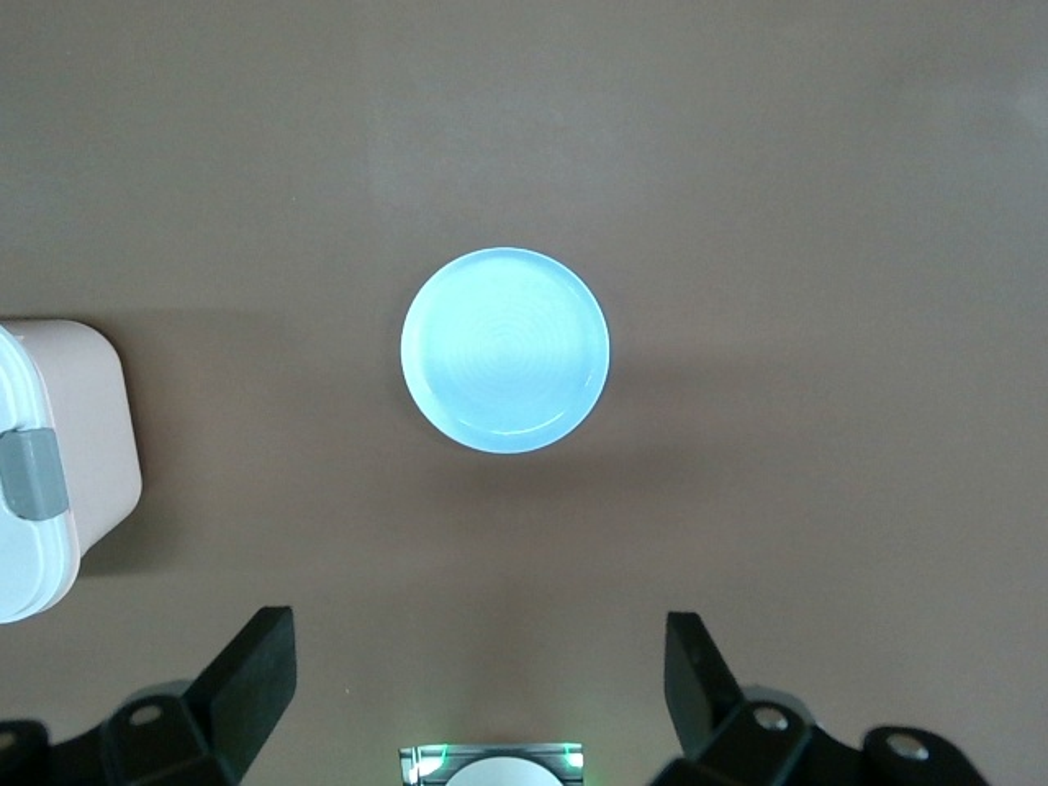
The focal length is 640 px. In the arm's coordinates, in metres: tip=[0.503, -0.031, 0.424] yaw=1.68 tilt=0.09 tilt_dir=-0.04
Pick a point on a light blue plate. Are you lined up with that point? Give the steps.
Light blue plate: at (505, 349)
Where the gripper would land: (517, 366)
Gap right in the image ≈ -0.010 m
Gap up in the image ≈ 0.015 m
Image right, in the arm's axes = (cos(yaw), sin(yaw)) = (cos(1.68), sin(1.68)) = (-0.109, 0.994)
Image up, in the arm's axes = (-sin(yaw), cos(yaw)) = (-0.994, -0.109)
Move = gap right × image right + gap up × image up = -0.010 × (-0.109, 0.994) + 0.015 × (-0.994, -0.109) = (-0.014, -0.012) m
New position = tip + move = (0.503, -0.031) + (-0.014, -0.012) = (0.489, -0.043) m
Distance to move = √((-0.014)² + (-0.012)²) = 0.018 m
Lined up (within 0.02 m)? 0.018 < 0.02, so yes
